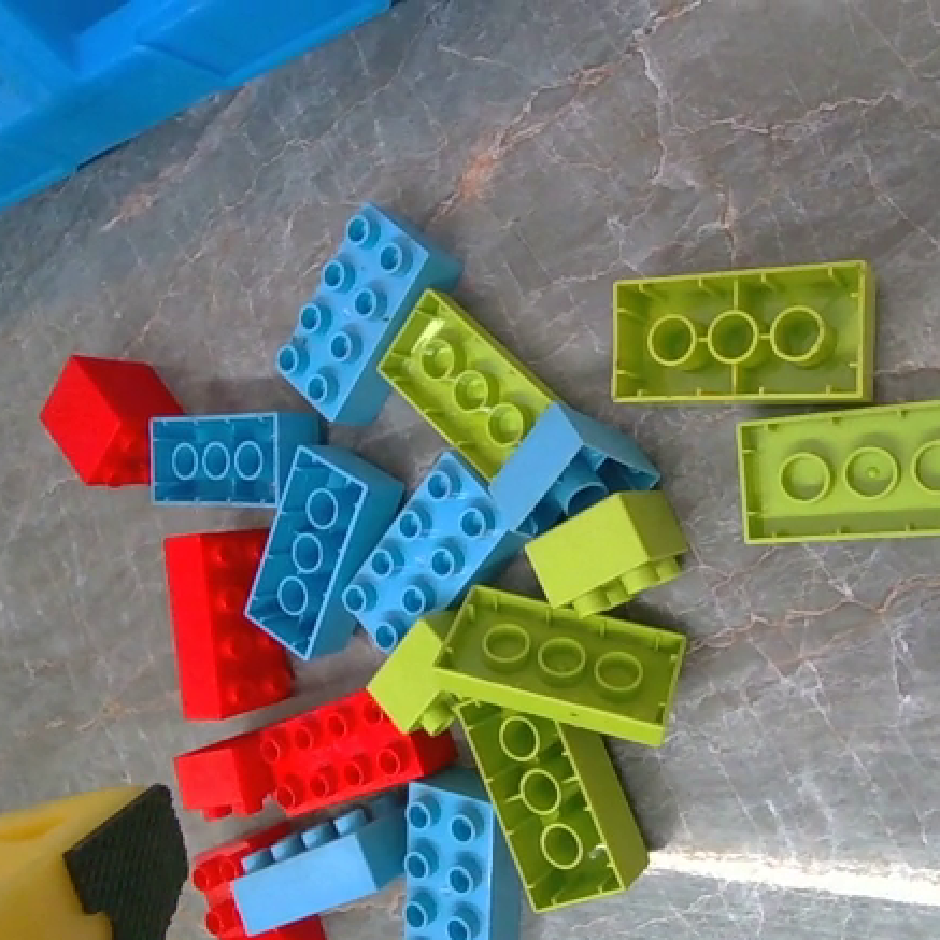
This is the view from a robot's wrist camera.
<question>How far does the camera sit from the light blue studded plastic brick at column 343, row 500?
A) 267 mm
B) 425 mm
C) 168 mm</question>
<answer>A</answer>
<question>Between the blue lego at column 386, row 263 and the red lego at column 102, row 403, what's closest to the camera?
A) the red lego
B) the blue lego</question>
<answer>B</answer>
<question>So how long's the light blue studded plastic brick at column 343, row 500?
A) 42 mm
B) 67 mm</question>
<answer>B</answer>
